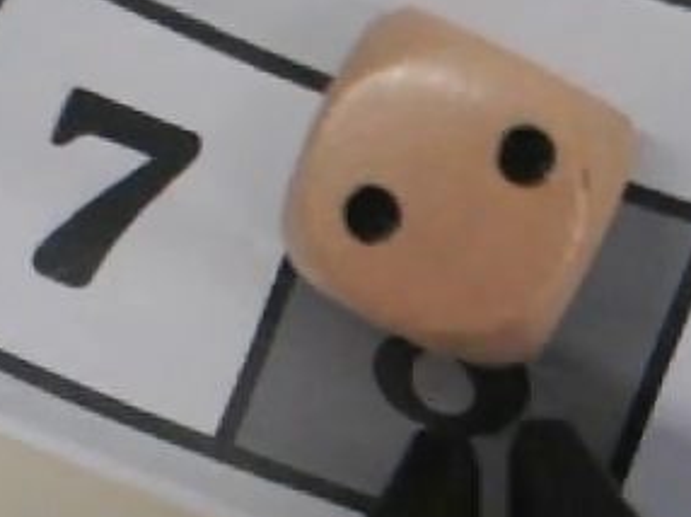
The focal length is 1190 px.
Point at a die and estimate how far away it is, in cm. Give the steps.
Location: (460, 177)
Edges: (316, 123), (590, 260)
Apparent span = √((590 − 316)² + (260 − 123)²) = 306 px
Actual span ≈ 3.0 cm
Distance = focal length × actual span ÷ apparent span = 1190 × 3.0 ÷ 306 = 11.7 cm
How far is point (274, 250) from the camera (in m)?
0.144
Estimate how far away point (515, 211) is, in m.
0.114
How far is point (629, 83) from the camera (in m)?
0.138
